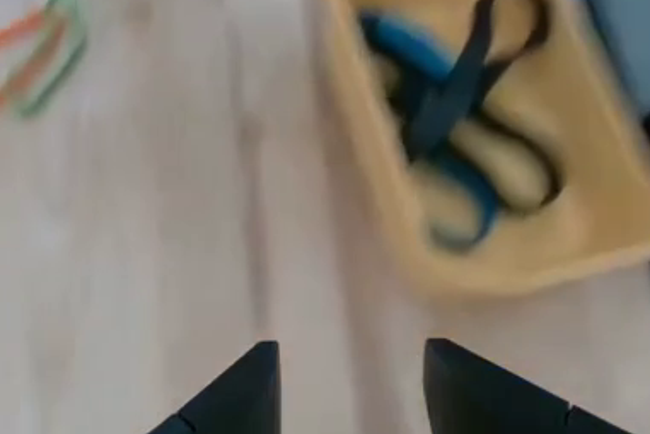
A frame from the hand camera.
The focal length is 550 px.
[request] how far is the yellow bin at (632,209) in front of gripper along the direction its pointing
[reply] 177mm in the pointing direction.
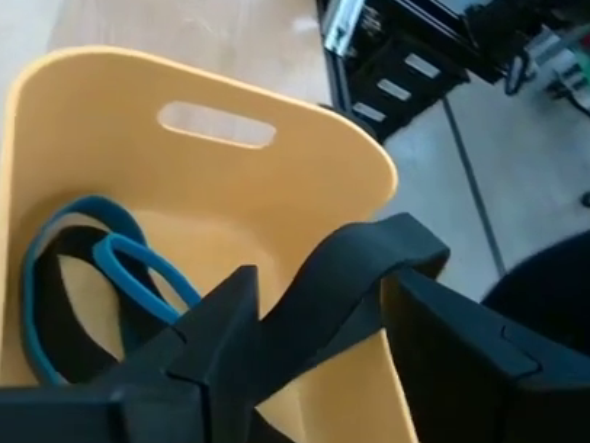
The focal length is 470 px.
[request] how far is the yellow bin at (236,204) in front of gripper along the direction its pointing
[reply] 98mm in the pointing direction.
